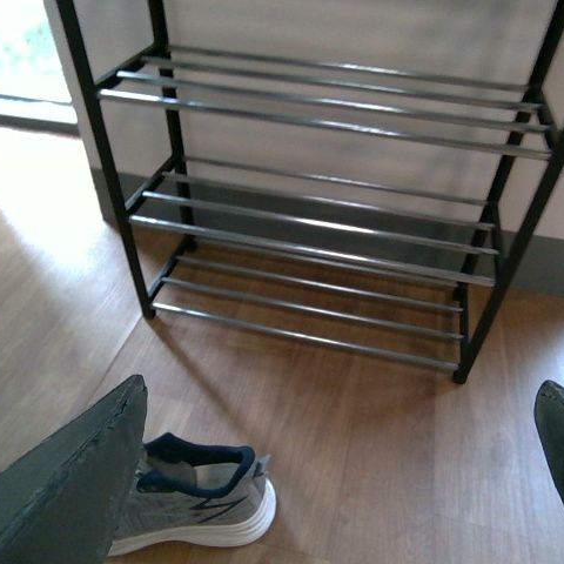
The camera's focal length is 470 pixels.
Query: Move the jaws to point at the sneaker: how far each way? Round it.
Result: 0.11 m left and 0.34 m down to line up with the sneaker.
